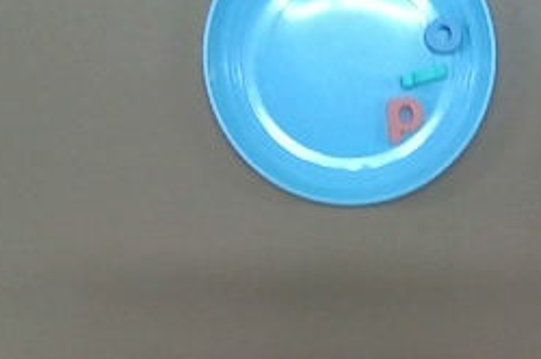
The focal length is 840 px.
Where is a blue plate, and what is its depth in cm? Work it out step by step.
Location: (351, 50)
Edges: (204, 56), (494, 56)
Span in pixels = 494 - 204 = 290 px
True span ≈ 19.6 cm
Depth = focal length * true span / span in pixels = 840 * 19.6 / 290 = 56.8 cm
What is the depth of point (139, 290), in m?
0.623
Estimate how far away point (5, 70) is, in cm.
59.4
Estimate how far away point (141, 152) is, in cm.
60.4
